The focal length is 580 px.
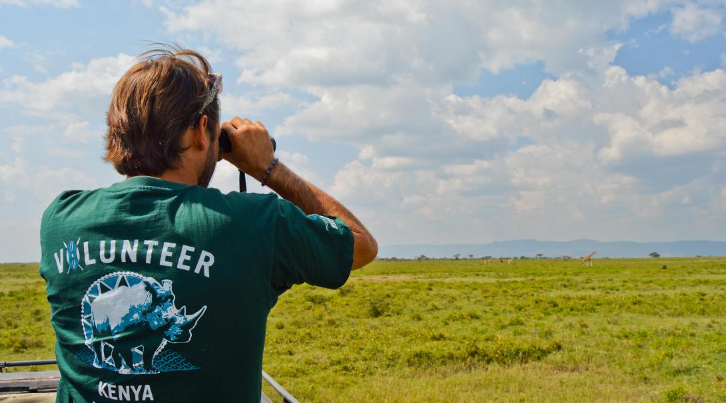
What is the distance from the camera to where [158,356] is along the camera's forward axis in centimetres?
114

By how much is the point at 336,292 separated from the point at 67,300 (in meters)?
23.6

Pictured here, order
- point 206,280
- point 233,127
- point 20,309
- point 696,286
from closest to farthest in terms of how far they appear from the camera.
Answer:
point 206,280 → point 233,127 → point 20,309 → point 696,286

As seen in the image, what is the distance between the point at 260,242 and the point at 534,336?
46.5 feet

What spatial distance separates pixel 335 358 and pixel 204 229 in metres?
11.3

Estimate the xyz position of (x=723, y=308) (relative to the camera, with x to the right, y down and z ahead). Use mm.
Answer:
(11566, 3434, 18734)

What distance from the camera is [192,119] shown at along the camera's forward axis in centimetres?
129

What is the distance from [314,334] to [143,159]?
46.8ft

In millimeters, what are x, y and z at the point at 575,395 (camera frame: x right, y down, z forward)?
(3367, 3072, 9227)

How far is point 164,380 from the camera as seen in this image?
114 centimetres

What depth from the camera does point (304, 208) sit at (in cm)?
147

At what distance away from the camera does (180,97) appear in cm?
127

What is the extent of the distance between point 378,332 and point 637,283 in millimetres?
20623

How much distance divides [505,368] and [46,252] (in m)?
11.0

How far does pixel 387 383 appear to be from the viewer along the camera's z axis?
10.3m

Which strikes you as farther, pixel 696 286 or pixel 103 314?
pixel 696 286

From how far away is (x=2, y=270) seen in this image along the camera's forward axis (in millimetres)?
61438

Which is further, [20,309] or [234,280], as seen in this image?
[20,309]

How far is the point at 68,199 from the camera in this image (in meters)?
1.31

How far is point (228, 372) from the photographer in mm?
1176

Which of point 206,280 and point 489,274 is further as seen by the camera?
point 489,274

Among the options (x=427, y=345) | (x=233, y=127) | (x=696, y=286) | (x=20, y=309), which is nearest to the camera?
(x=233, y=127)

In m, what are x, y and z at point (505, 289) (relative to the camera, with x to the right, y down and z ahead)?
(6.61, 4.11, 27.12)
